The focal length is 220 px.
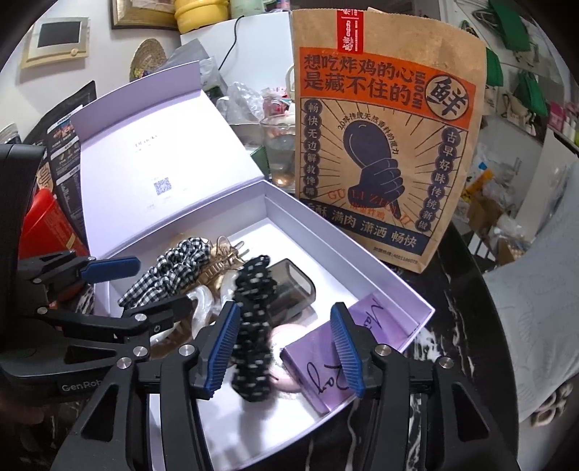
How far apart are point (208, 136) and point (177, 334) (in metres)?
0.23

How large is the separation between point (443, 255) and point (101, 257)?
1.271 ft

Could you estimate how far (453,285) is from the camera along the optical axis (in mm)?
188

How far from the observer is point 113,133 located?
0.22 meters

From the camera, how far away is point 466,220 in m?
1.26

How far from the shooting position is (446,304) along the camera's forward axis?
17.5 cm

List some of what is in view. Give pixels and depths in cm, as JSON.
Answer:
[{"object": "smoky translucent case", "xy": [290, 286], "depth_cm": 16.8}, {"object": "purple card", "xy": [326, 370], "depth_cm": 11.8}, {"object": "dark marbled table", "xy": [452, 290], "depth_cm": 18.5}, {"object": "brown paper bag", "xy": [384, 145], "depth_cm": 14.9}]

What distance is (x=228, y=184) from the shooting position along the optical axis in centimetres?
23.5

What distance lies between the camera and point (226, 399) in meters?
0.14

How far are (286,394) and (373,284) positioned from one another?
10.7 cm

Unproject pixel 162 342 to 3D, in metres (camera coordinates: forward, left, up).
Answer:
(0.142, 0.094, -0.073)

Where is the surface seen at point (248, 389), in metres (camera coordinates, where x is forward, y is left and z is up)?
(0.121, 0.023, -0.091)

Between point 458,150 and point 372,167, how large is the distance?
75mm

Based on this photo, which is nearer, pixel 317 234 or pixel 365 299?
pixel 365 299

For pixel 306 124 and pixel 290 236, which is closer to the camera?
pixel 306 124

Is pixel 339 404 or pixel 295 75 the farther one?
pixel 295 75

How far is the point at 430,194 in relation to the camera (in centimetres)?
14.9

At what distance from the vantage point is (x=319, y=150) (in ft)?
0.59
